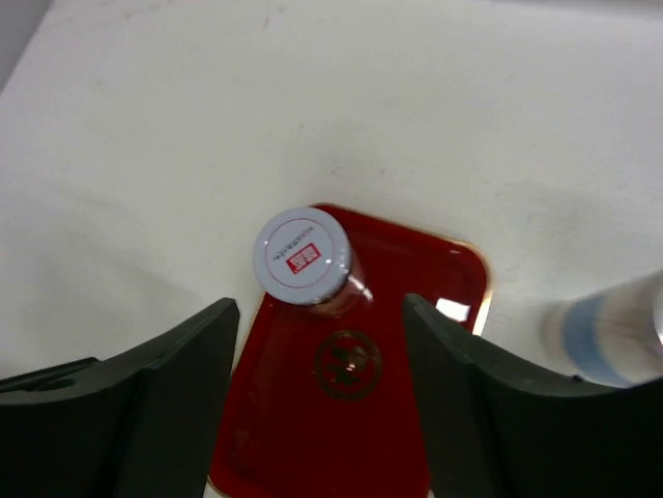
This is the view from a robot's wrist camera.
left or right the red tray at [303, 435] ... left
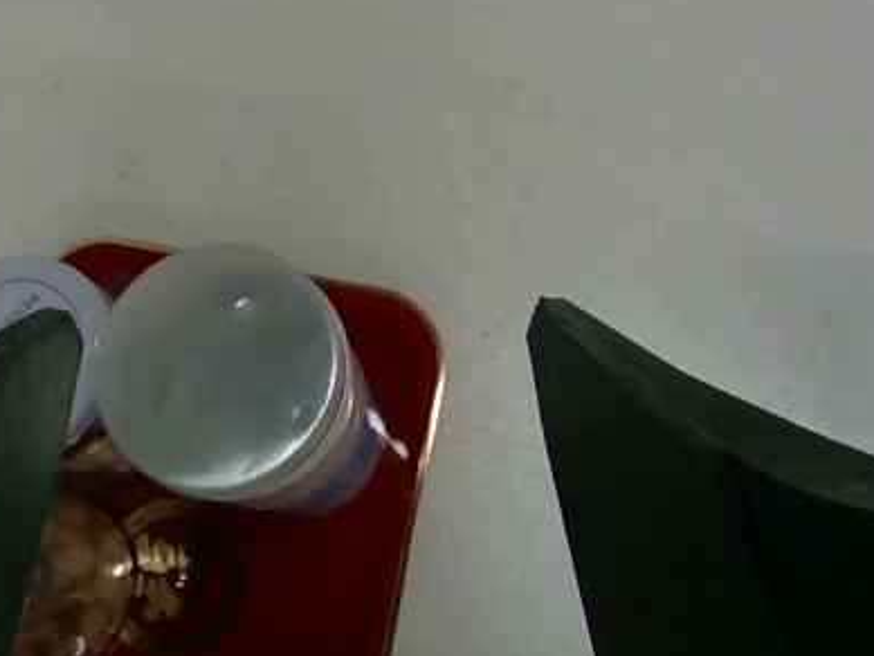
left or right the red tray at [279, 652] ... left
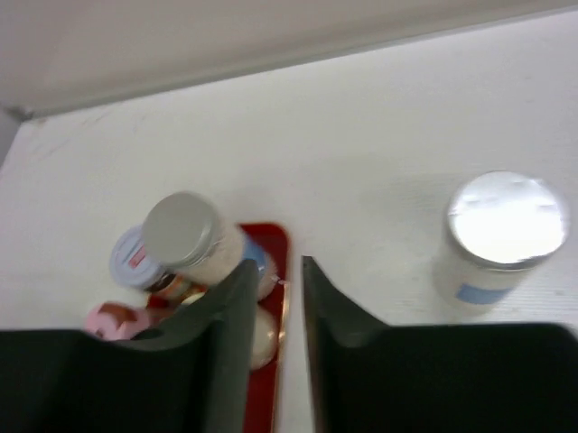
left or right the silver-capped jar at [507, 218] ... right
